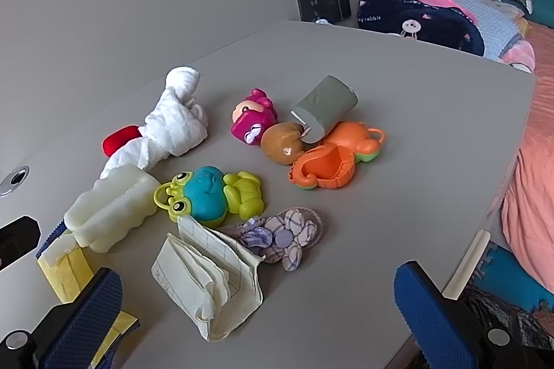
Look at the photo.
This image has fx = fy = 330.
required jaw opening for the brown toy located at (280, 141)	1.3 inches.
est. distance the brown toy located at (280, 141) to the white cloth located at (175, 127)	4.1 inches.
